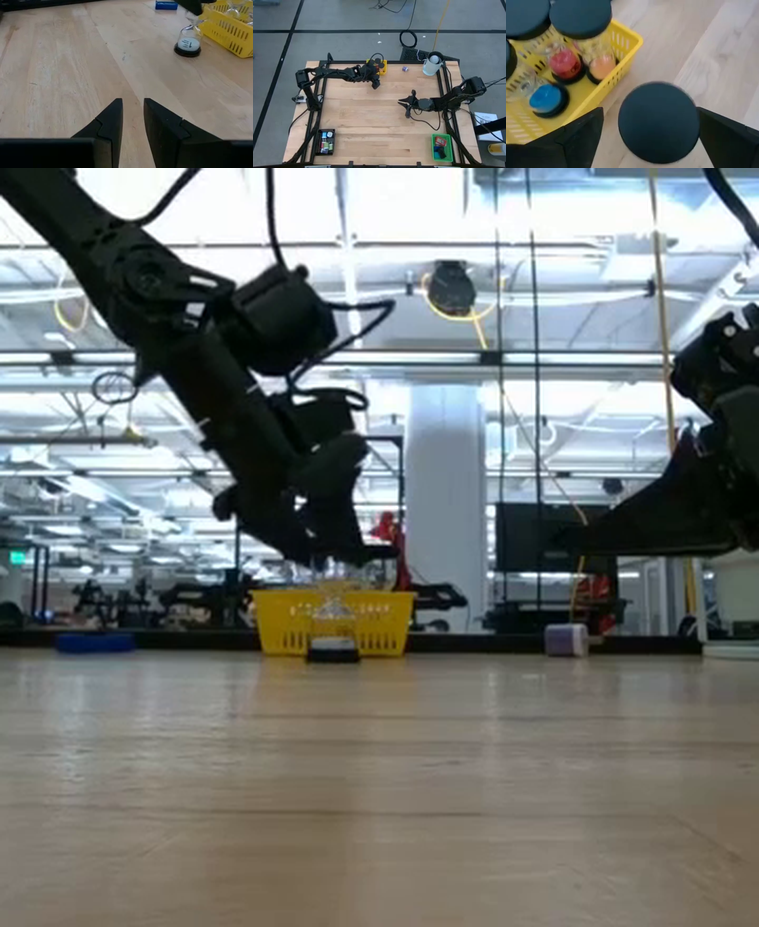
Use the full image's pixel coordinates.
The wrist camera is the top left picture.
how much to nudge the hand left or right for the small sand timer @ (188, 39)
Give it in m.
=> 0.109 metres right
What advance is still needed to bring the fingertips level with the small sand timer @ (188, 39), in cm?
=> 18.9 centimetres
